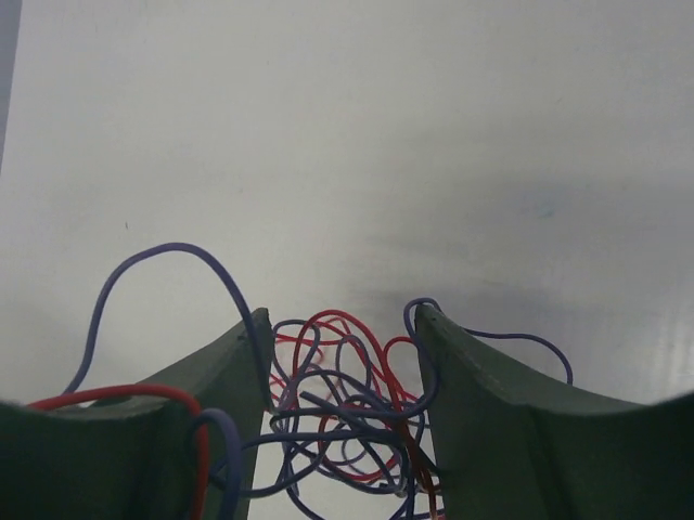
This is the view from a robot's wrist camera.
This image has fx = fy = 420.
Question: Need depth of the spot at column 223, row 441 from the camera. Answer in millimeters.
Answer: ~91 mm

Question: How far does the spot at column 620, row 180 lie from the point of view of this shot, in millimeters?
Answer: ~160 mm

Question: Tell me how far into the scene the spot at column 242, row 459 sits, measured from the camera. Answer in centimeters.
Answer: ~10.4 cm

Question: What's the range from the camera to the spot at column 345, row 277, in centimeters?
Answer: ~22.5 cm

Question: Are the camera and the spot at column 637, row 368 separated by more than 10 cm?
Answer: yes

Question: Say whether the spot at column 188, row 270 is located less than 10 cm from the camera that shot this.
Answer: no

